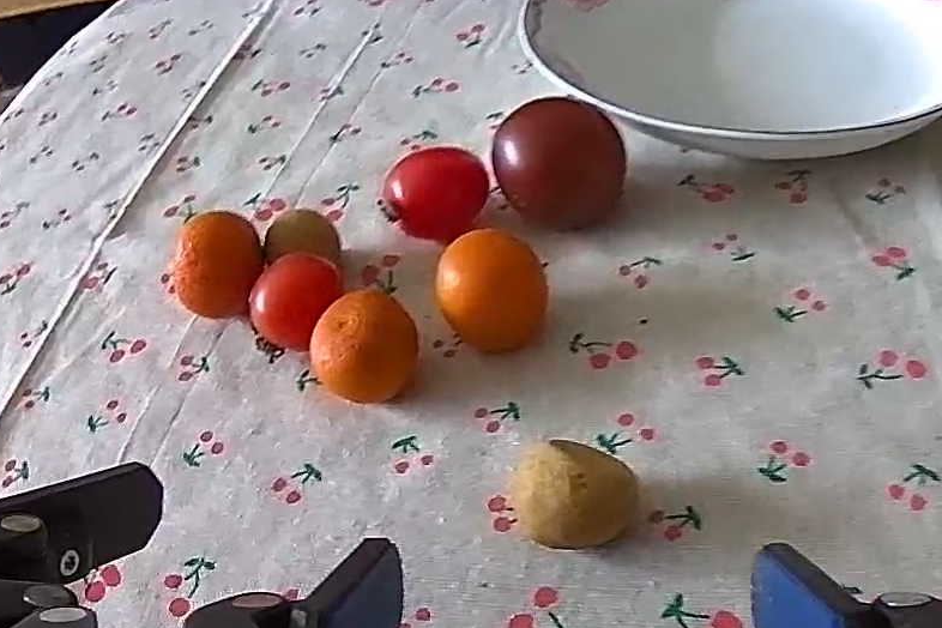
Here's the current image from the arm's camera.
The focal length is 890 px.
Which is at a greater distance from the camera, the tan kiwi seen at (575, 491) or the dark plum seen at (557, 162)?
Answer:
the dark plum
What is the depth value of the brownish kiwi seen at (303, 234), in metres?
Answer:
about 0.26 metres
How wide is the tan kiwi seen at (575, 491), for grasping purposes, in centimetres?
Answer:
about 3 centimetres
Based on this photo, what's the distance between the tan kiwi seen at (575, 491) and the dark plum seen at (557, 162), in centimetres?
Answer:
about 11 centimetres
